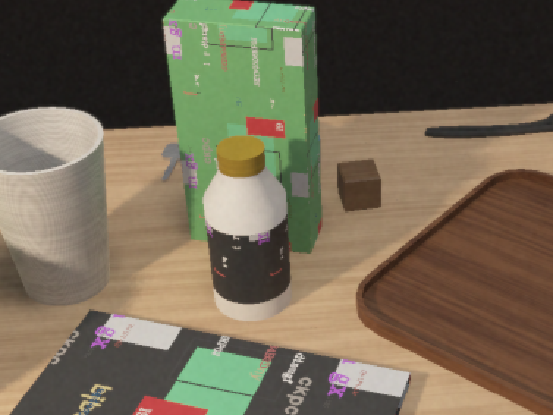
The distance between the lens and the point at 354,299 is 724 mm.
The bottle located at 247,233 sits 671 mm from the camera.
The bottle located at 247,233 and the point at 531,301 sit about 201 mm from each other.
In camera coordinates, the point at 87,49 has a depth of 2702 mm.
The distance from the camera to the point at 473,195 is 806 mm.
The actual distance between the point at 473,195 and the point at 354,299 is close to 147 mm.
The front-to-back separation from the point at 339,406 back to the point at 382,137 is 275 mm.
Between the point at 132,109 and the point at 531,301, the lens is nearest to the point at 531,301.
